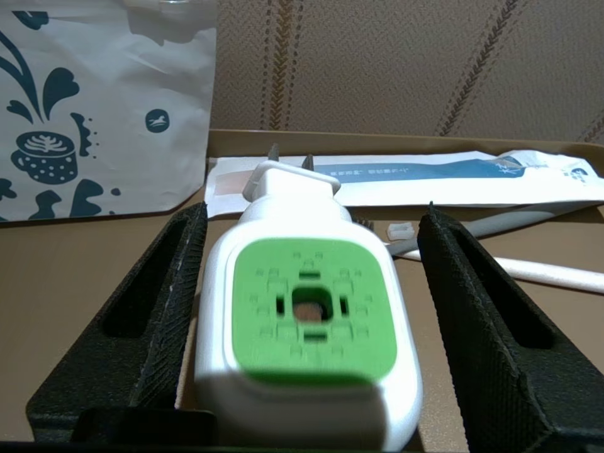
Is it the surface at x=389, y=131 or the pouch at x=2, y=113 that's farther from the camera?
Answer:
the surface at x=389, y=131
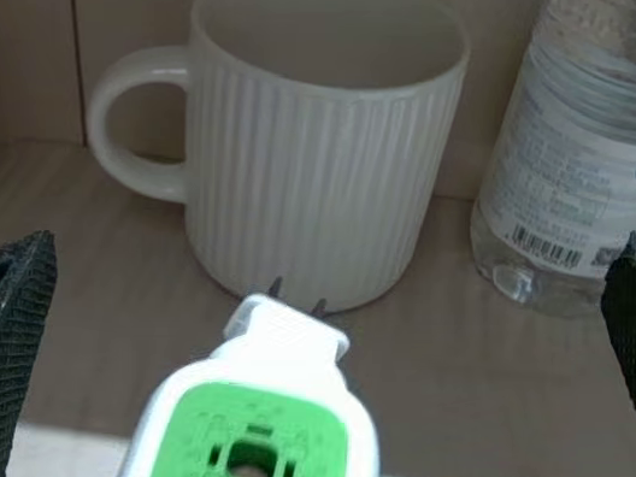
Is it the surface at x=507, y=63 or the mug at x=316, y=135 that's farther from the camera?
Answer:
the surface at x=507, y=63
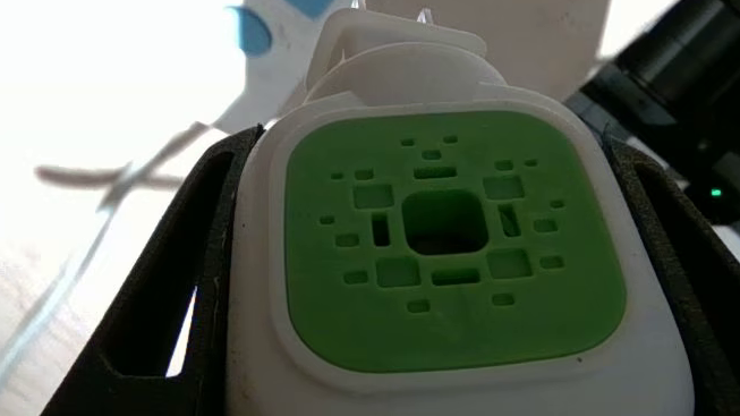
Is it the surface at x=452, y=132 or the surface at x=576, y=3 that's farther from the camera?
Answer:
the surface at x=576, y=3
